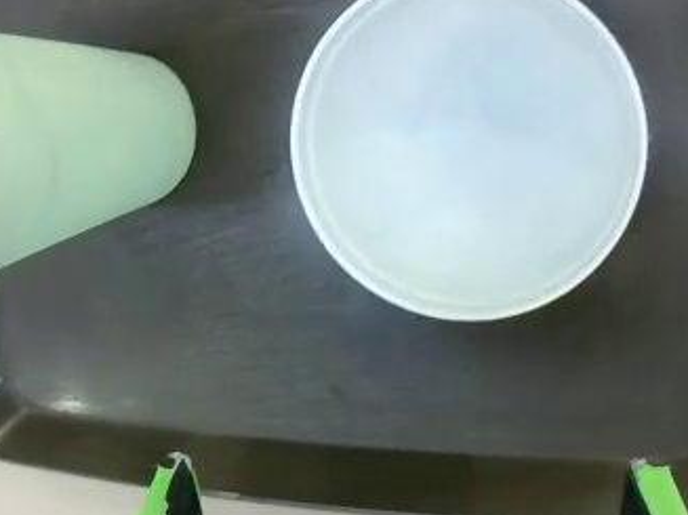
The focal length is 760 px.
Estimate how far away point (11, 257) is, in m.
0.21
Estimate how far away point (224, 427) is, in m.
0.35
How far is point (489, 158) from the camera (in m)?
0.28
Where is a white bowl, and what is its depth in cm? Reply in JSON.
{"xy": [468, 139], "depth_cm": 28.2}
